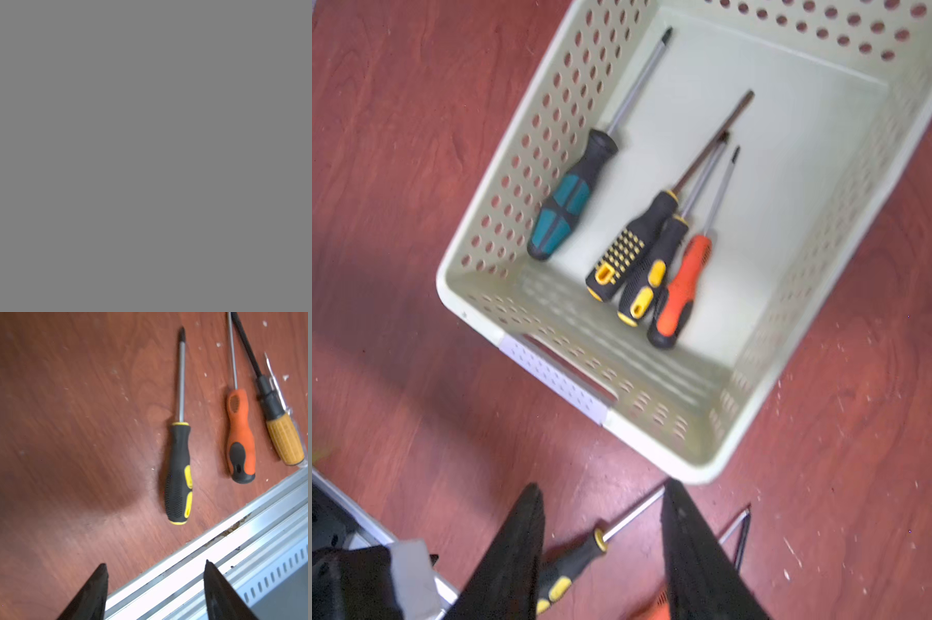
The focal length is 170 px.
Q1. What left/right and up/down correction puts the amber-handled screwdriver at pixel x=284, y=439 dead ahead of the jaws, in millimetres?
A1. Right by 134 millimetres / up by 33 millimetres

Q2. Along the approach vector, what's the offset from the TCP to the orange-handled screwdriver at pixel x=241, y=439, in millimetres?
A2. Roughly 95 millimetres

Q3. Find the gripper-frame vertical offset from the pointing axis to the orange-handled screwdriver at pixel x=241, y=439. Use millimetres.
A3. Up by 38 millimetres

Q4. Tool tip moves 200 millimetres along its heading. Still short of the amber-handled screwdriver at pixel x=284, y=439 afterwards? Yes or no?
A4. No

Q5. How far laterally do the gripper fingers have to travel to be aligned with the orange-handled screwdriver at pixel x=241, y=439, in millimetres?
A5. Right by 80 millimetres

